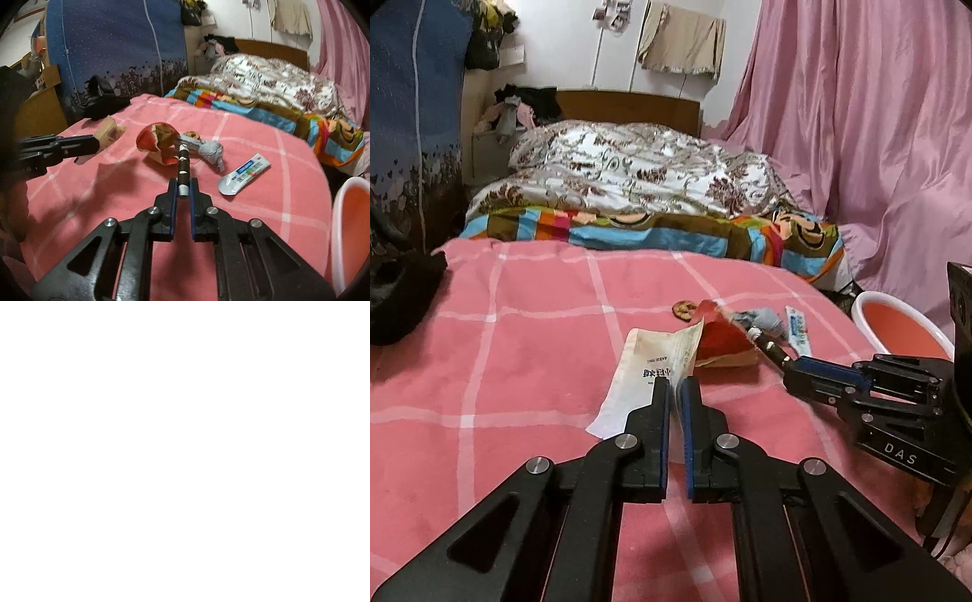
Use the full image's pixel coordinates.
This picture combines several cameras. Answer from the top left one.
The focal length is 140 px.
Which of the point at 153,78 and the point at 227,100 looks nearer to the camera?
the point at 227,100

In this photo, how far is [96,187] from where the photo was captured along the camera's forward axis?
0.495 ft

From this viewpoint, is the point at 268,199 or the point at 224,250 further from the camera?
the point at 268,199

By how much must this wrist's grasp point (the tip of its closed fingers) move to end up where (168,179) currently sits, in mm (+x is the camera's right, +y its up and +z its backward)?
(-16, 2, -20)

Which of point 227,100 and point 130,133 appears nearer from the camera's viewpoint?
point 130,133

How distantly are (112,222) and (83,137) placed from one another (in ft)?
0.335

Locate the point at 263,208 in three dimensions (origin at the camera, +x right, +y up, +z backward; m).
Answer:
(0.079, -0.059, -0.111)

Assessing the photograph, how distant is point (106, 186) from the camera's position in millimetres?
151

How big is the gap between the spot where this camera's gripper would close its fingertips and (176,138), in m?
0.059

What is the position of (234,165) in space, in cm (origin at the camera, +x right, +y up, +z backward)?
(6.1, -2.1, -16.0)

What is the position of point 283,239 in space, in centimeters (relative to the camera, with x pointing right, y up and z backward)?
(9.0, -8.2, -8.2)

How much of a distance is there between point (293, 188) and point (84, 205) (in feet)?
0.801

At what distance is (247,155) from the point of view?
0.171 m

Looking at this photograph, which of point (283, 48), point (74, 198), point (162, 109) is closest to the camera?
point (74, 198)

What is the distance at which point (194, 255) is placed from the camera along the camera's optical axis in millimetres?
87

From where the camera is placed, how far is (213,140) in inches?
8.19

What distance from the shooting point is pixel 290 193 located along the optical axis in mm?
117

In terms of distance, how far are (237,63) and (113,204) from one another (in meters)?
1.363

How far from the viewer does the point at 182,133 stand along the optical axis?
0.238 metres

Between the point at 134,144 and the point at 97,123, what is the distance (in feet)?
0.532

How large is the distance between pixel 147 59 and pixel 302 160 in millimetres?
1263

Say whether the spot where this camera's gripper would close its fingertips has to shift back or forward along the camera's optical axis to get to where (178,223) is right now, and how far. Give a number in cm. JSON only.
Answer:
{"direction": "back", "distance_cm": 2.0}

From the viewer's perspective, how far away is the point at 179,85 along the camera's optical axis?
80.1cm

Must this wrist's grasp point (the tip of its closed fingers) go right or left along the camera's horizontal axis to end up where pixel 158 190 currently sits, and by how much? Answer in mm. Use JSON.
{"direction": "left", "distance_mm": 25}

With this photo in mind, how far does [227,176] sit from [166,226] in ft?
0.306

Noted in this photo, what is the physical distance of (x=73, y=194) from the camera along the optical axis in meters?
0.144

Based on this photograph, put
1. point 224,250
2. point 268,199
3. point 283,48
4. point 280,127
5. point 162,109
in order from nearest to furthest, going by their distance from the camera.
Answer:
point 224,250 → point 268,199 → point 162,109 → point 280,127 → point 283,48
